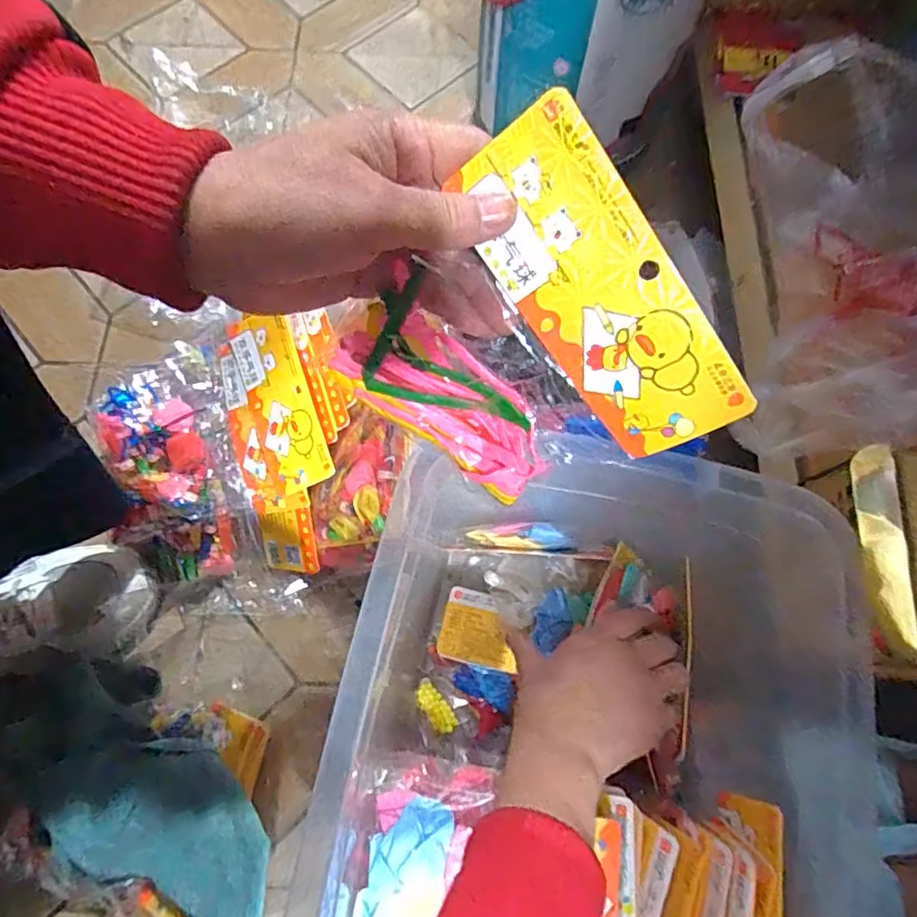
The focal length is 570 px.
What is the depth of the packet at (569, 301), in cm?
27.0
